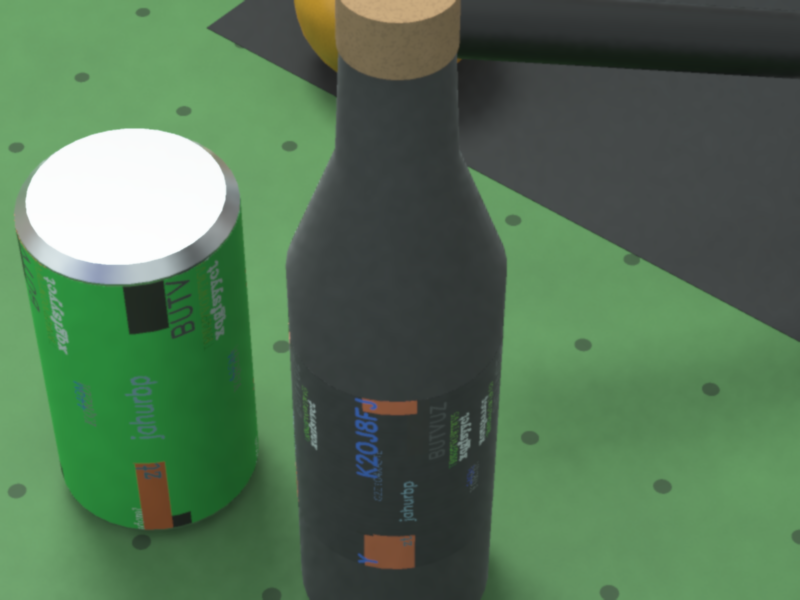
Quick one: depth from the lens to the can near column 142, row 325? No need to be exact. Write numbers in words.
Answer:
five hundred sixty-two millimetres
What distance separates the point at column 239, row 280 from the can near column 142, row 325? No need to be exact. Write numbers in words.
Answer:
thirty-six millimetres
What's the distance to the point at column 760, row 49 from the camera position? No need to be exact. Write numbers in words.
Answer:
six hundred twenty-two millimetres
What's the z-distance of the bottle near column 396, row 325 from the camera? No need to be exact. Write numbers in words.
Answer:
five hundred four millimetres
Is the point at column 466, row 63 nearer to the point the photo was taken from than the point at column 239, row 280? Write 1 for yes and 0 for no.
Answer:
0
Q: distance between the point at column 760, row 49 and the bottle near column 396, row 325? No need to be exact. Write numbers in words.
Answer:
one hundred eighty-six millimetres
